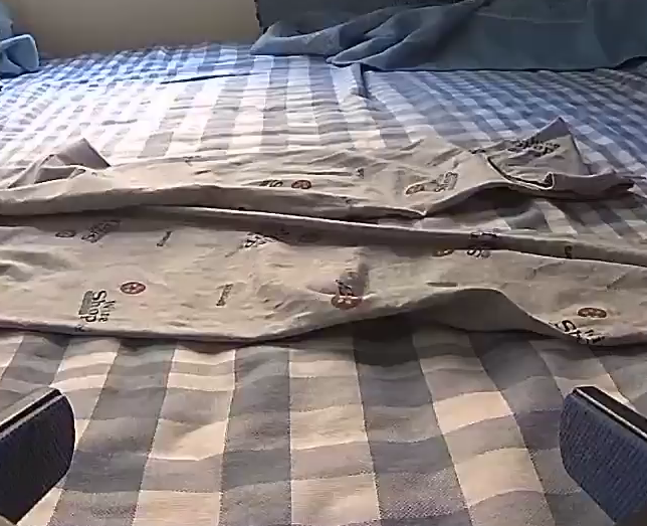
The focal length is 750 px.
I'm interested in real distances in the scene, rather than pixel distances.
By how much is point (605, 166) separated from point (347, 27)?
0.688 m

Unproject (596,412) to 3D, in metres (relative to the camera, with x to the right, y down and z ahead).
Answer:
(0.045, 0.025, 0.117)

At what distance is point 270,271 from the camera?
0.466m

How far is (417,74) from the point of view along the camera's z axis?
3.445ft

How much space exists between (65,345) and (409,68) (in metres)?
0.825

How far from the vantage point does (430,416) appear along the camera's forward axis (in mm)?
325

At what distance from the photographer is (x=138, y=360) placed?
38.1 centimetres

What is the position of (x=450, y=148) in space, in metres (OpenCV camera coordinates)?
(0.115, -0.102, 0.666)

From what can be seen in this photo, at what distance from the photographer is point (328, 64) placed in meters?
1.167

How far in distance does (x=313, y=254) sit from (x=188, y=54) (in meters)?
0.957

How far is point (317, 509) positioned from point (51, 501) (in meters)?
0.105

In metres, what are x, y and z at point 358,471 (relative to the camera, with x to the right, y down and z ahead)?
(0.014, 0.083, 0.292)

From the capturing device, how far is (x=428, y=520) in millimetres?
262

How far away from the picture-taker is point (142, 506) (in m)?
0.274

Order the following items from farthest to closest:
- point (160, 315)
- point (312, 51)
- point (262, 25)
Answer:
1. point (262, 25)
2. point (312, 51)
3. point (160, 315)

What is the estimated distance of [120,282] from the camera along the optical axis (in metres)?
0.469

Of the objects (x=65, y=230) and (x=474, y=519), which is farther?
(x=65, y=230)

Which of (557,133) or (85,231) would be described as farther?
(557,133)

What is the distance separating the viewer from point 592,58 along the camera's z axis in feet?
3.713

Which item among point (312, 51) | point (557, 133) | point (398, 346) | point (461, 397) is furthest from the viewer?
point (312, 51)

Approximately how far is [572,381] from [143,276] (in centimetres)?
27.7

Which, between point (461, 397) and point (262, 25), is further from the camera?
point (262, 25)

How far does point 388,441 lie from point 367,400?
3.3cm
